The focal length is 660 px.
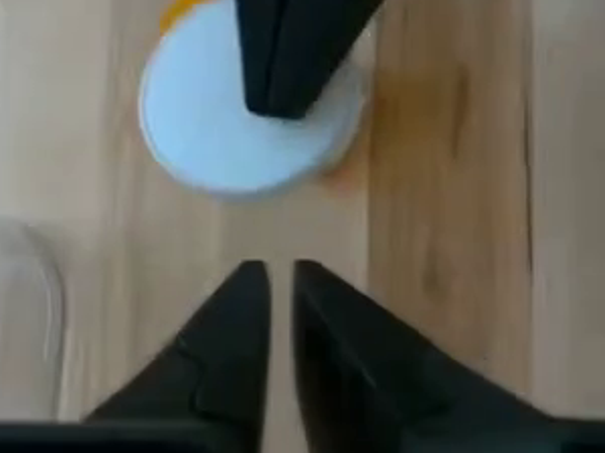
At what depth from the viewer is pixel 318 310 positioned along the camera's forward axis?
0.086m

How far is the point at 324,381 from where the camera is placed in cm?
8.4

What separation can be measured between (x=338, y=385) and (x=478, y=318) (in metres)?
0.127

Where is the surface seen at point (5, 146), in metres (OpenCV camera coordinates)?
(-0.108, -0.029, 0.225)

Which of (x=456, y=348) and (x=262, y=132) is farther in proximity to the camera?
(x=456, y=348)

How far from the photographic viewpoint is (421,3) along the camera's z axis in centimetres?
20.0

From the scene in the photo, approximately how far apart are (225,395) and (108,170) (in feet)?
0.552

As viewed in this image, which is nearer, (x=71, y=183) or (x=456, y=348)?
(x=456, y=348)

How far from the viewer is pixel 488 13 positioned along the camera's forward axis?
19.7 cm

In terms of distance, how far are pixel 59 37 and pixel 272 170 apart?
14.8 cm

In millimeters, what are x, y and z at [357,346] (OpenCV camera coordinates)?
(6, 13, 76)

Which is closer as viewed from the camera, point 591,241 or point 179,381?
point 179,381

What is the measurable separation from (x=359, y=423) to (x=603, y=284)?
14.2cm

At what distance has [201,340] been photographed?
7.6 cm

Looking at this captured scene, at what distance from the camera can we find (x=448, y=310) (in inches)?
7.78

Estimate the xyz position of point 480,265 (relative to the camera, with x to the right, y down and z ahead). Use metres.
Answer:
(0.050, 0.011, 0.196)

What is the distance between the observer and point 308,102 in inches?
4.32

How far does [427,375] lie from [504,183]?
13.5 centimetres

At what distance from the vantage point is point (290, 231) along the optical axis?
0.207 metres

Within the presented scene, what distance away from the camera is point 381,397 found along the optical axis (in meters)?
0.066

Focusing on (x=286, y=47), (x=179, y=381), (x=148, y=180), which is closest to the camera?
(x=179, y=381)

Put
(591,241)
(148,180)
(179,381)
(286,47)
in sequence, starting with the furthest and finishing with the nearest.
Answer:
1. (148,180)
2. (591,241)
3. (286,47)
4. (179,381)

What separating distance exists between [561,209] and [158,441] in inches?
6.97
